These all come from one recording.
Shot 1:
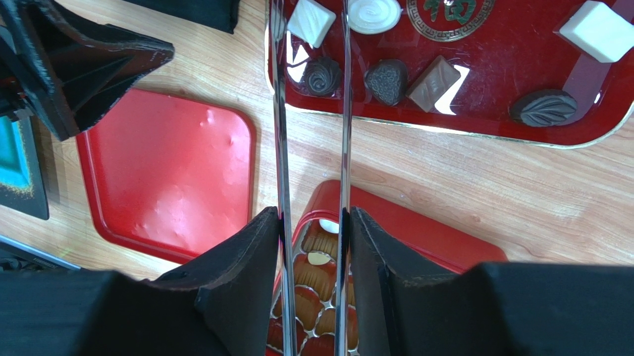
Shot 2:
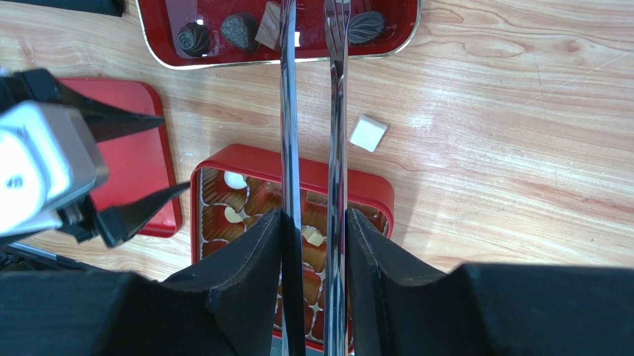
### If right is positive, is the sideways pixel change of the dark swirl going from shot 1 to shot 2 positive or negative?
negative

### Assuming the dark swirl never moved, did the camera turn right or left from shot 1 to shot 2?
right

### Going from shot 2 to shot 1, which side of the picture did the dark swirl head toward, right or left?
right

